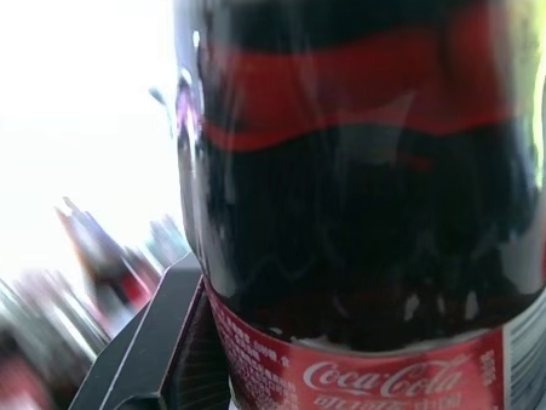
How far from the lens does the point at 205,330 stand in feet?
0.222

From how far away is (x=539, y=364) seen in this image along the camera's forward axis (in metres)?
0.058

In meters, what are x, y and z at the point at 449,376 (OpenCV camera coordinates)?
(0.020, 0.020, 0.053)

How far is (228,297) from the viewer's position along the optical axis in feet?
0.188

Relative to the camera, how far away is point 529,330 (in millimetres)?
54

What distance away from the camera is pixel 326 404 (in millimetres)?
56

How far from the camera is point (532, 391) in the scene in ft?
0.193

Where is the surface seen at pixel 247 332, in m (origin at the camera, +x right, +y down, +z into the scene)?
(-0.003, 0.015, 0.057)

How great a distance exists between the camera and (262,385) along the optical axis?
60 mm

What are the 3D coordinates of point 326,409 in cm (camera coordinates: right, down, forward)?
(0.6, 2.5, 5.6)

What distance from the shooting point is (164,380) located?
58mm

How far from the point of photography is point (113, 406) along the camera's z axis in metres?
0.056
